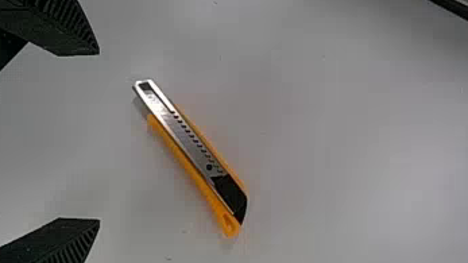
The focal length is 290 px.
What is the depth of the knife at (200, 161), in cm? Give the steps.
Physical size ≈ 15.0 cm
Edges: (143, 80), (242, 221)
Size in pixels = √((242 − 143)² + (221 − 80)²) = 172 px
Distance from the camera = focal length × physical size / size in pixels = 290 × 15.0 / 172 = 25.3 cm
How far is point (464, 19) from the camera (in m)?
0.389
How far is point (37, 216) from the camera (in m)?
0.224
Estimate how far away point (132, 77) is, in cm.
27.5
